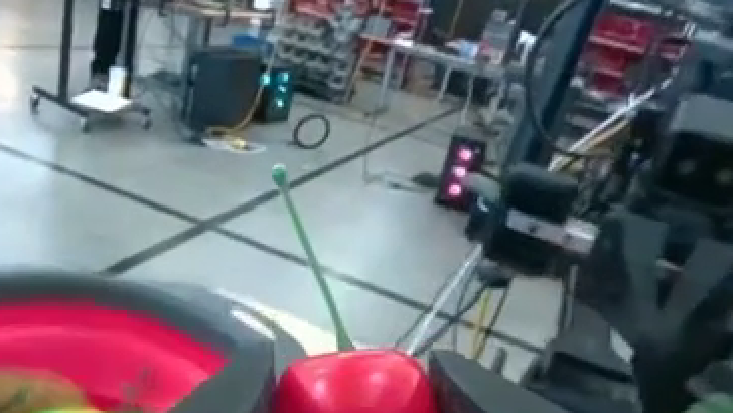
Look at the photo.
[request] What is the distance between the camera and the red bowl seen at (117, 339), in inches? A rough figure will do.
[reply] about 12 inches
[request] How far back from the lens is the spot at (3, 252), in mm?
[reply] about 2337 millimeters
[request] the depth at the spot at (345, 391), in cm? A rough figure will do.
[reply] about 9 centimeters
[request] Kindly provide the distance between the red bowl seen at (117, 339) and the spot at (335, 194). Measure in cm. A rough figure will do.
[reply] about 366 centimeters
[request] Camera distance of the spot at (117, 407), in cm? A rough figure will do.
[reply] about 30 centimeters
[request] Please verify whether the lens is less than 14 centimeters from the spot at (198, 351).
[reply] no
